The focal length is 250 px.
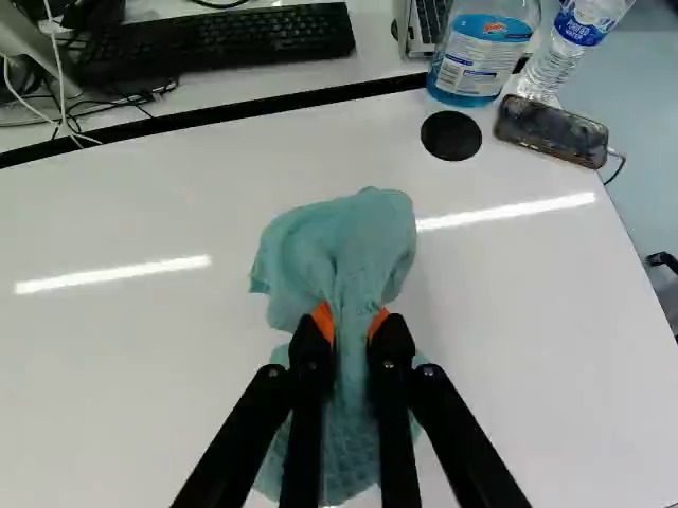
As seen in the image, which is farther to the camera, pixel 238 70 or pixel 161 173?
pixel 238 70

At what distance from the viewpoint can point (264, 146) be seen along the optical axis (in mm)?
373

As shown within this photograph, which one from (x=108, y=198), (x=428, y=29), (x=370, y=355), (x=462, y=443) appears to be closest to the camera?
(x=462, y=443)

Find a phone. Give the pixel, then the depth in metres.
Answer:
[551,129], 0.362 metres

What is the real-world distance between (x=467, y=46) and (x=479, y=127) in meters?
0.11

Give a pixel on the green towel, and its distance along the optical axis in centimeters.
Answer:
[339,249], 13.9 centimeters

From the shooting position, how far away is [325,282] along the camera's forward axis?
0.14m

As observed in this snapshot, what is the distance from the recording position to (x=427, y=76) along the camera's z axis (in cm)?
40.2

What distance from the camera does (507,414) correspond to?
276mm

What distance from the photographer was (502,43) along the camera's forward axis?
0.29 m

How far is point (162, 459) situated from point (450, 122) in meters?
0.57

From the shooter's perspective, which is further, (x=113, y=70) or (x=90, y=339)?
(x=113, y=70)

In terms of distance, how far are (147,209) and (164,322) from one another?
0.16 metres

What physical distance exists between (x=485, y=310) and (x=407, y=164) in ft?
0.73

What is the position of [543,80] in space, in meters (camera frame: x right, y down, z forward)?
(0.282, -0.264, 0.357)

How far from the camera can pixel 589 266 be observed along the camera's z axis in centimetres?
32.1

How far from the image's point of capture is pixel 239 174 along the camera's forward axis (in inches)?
14.23

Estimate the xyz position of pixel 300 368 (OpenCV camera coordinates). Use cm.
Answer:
(-2.1, 4.7, 11.2)

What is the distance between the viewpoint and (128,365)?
294mm
